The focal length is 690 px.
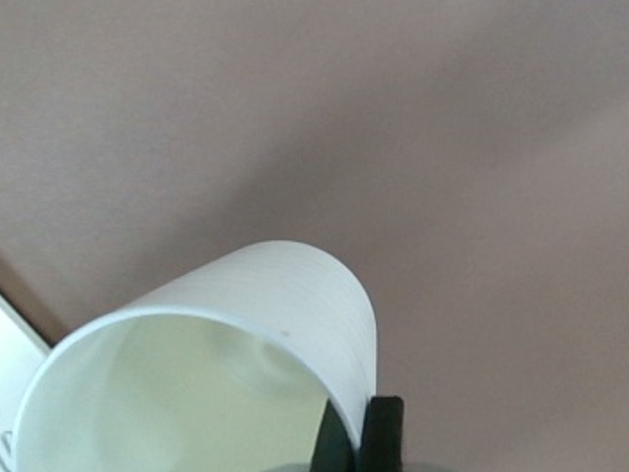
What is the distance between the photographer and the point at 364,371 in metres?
0.170

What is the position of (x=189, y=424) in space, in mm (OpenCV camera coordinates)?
(-35, 53, 207)

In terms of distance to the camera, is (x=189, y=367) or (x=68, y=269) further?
(x=68, y=269)

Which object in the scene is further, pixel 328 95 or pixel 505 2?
pixel 328 95

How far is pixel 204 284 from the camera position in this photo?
0.540 feet

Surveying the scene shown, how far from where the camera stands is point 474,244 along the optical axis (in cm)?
33.8

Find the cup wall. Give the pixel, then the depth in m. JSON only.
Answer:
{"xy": [193, 374], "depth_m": 0.217}

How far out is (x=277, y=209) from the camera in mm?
345

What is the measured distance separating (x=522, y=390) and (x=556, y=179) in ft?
0.399

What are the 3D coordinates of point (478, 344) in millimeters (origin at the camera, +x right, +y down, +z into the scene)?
(87, 57, 361)

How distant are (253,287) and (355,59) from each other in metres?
0.178

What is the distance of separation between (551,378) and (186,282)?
0.258 metres

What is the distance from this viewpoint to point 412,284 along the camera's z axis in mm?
352

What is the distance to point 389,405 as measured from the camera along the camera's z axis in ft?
0.513

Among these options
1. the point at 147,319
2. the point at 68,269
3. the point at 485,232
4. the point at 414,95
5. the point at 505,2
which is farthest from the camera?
the point at 68,269

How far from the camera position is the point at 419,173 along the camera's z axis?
1.076 feet

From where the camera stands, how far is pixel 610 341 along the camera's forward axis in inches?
13.76

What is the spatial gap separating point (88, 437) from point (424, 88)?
20.6 cm
